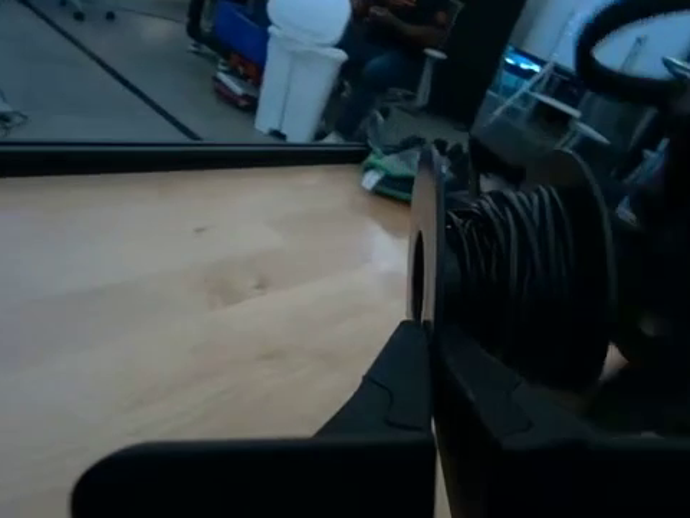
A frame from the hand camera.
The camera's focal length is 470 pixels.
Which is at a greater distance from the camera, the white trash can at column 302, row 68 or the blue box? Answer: blue box
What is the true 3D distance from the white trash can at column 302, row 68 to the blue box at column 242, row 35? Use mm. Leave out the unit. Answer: 752
